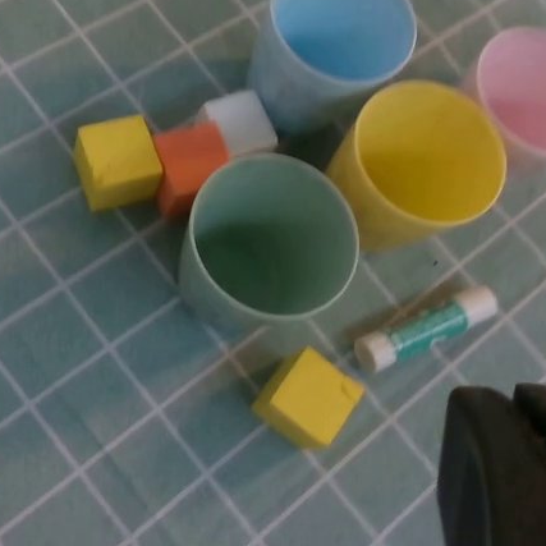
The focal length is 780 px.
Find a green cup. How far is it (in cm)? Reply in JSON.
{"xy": [269, 255], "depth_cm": 41.0}
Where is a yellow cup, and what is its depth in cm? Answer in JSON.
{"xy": [420, 163], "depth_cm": 42.3}
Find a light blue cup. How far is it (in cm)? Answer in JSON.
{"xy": [338, 33], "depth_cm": 43.5}
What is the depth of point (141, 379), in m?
0.387
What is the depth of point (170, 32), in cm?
46.0
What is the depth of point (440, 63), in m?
0.495
